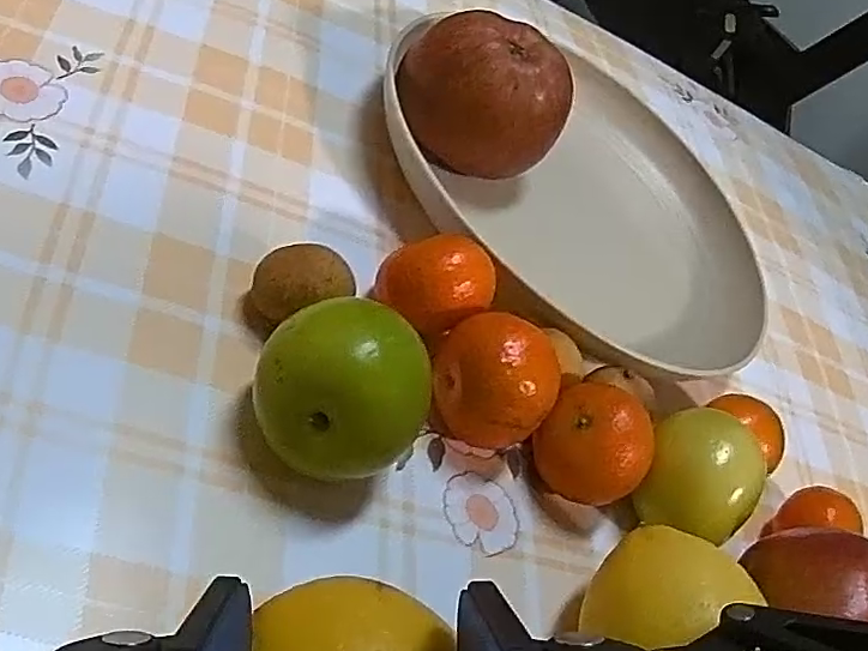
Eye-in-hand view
Planning a pinch grasp on the green apple @ x=339, y=396: how wide is it? Around 4.4 cm across.
Give the depth of the green apple @ x=339, y=396 relative to the camera. About 21.2 cm from the camera.
Any idea how far the green apple @ x=339, y=396 is from the red apple @ x=486, y=88? About 15.1 cm apart.
